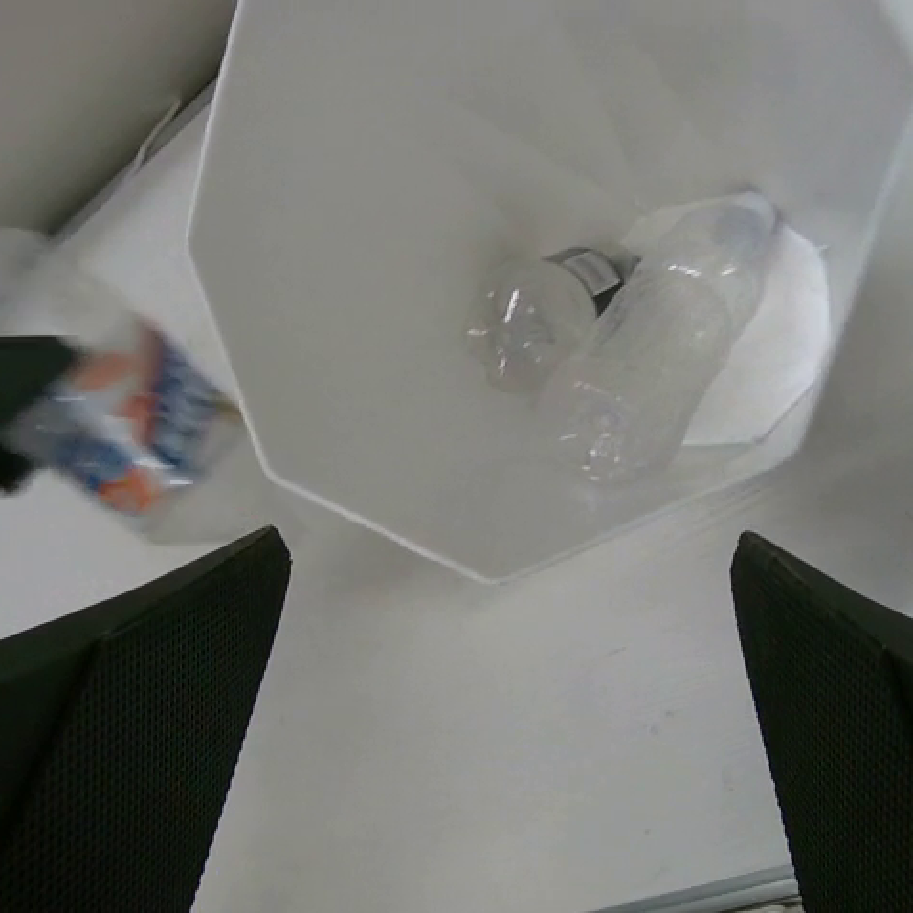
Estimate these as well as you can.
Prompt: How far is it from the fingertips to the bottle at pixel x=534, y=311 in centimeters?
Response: 26.5 cm

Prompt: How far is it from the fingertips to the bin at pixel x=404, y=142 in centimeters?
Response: 22.1 cm

